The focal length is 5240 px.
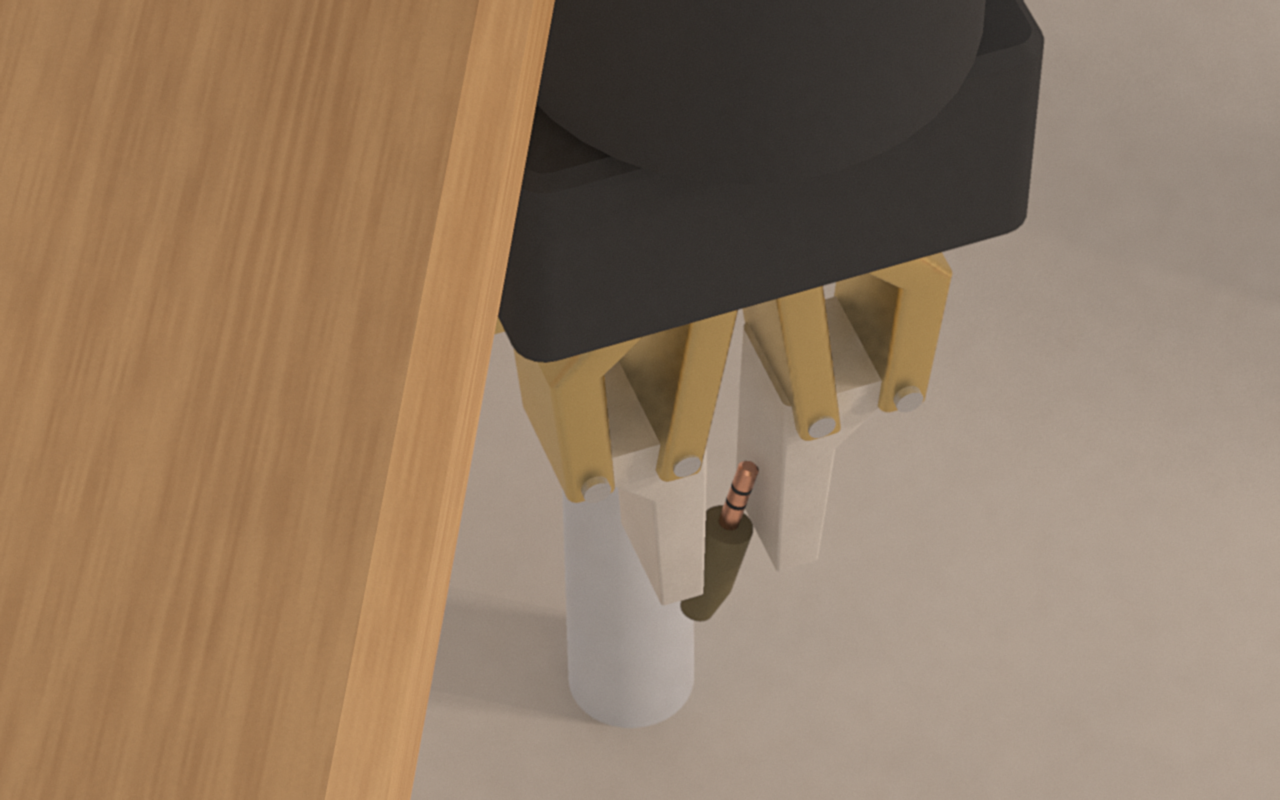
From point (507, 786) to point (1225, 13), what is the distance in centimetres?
29.1

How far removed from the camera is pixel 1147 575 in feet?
3.890

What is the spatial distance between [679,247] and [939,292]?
0.063m

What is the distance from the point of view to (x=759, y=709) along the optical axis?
45.78 inches

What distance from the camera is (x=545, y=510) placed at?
119.9 centimetres

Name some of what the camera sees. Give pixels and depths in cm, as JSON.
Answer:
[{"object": "plug", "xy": [724, 545], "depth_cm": 85.4}]

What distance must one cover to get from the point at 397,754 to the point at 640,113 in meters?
0.159

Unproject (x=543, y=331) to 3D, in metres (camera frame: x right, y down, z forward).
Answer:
(-0.014, -0.010, 0.768)

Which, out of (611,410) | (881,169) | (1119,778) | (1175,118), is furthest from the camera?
(1175,118)

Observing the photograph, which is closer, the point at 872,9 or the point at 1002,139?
the point at 872,9

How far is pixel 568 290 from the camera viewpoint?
0.763 m

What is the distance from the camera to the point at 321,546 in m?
0.609

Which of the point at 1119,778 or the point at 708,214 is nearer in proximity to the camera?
the point at 708,214

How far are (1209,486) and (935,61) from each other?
47.6 cm

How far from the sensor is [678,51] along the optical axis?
72.2 centimetres

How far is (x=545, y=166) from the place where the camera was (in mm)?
746

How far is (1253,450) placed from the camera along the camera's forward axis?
1.209 metres

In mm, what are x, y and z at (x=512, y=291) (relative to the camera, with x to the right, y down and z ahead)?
(-19, -16, 766)
